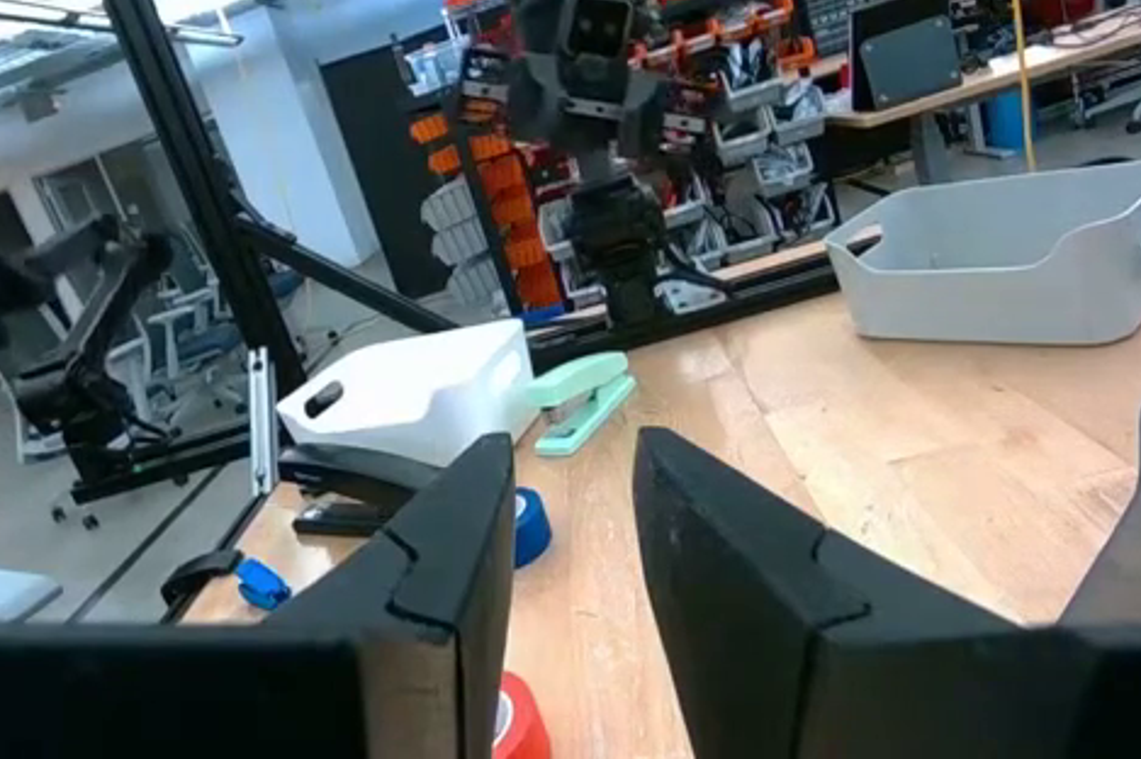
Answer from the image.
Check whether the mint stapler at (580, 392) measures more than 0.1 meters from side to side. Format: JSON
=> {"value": false}
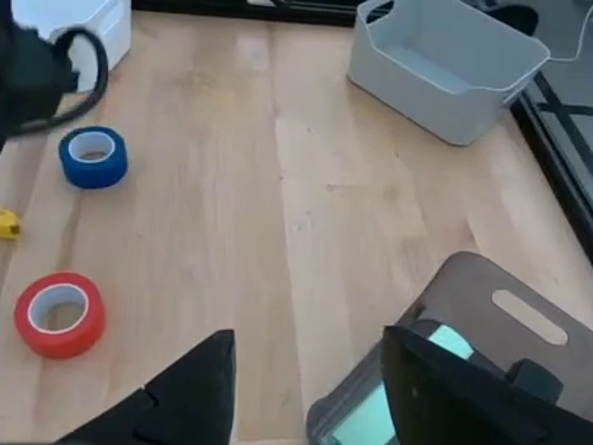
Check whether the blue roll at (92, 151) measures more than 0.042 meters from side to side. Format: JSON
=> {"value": true}
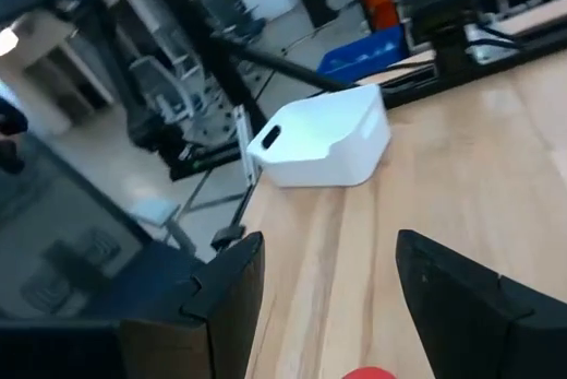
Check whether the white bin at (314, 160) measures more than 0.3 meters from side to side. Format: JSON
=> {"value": false}
